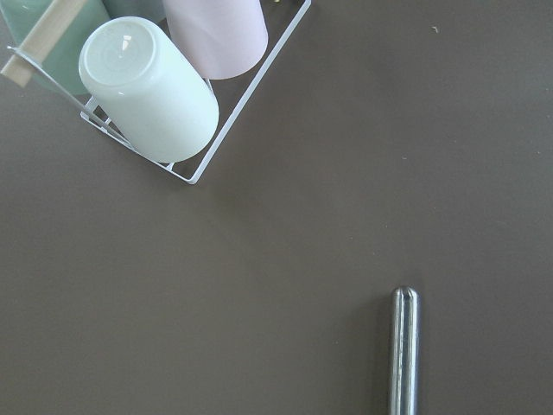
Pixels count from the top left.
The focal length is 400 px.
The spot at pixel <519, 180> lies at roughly 37.4 cm from the camera.
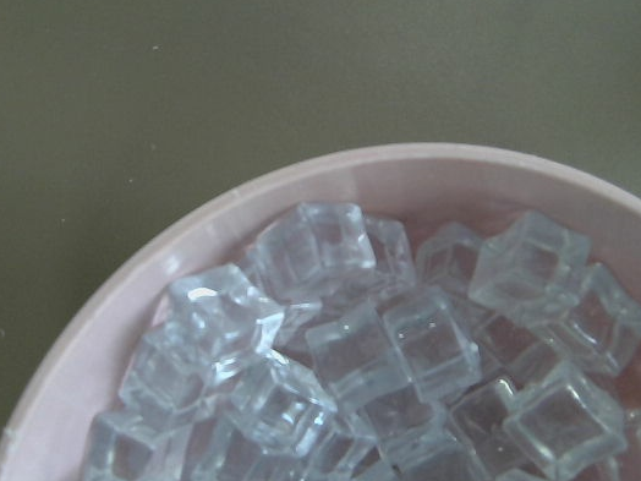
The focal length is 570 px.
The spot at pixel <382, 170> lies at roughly 13.4 cm from the camera.
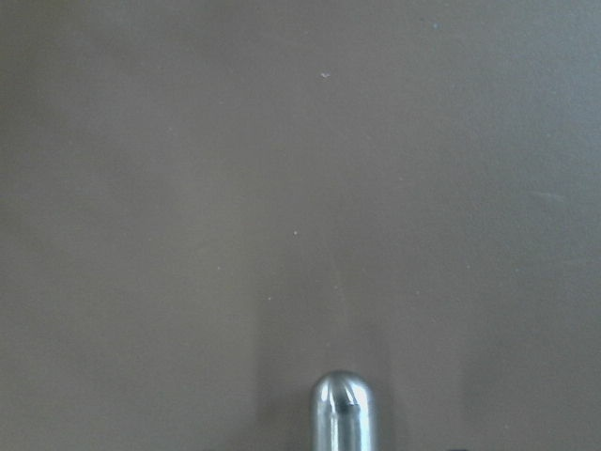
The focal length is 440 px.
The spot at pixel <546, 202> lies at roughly 17.5 cm from the camera.
